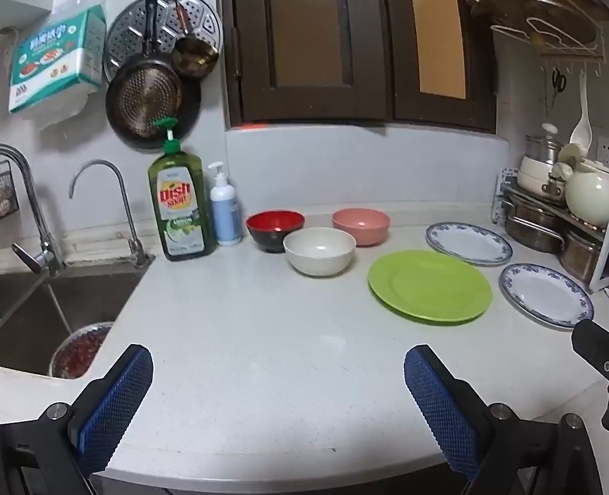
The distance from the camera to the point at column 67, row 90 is 15.6 inches.
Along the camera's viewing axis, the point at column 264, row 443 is 9.4 inches out.
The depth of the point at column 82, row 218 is 24.2 inches.
